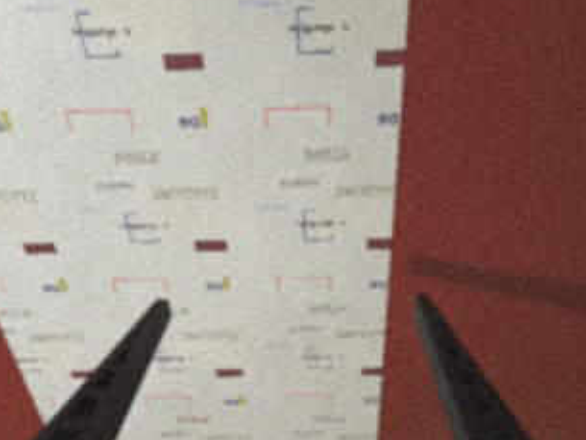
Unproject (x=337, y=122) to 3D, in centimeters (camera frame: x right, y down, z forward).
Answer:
(1.9, -4.2, 19.8)

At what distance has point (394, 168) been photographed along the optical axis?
0.206m

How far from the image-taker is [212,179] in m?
0.213

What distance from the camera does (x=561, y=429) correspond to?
276 mm

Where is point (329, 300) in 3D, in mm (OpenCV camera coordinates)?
(20, 43, 240)

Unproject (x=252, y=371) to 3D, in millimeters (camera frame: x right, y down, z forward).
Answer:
(-23, 88, 264)

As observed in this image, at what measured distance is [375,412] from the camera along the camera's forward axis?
0.275 meters

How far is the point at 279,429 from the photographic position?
0.285 meters

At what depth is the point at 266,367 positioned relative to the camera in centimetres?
26.2

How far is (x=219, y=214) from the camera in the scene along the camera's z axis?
22.0 cm

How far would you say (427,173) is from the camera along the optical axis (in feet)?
0.678

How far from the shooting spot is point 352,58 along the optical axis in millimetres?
187
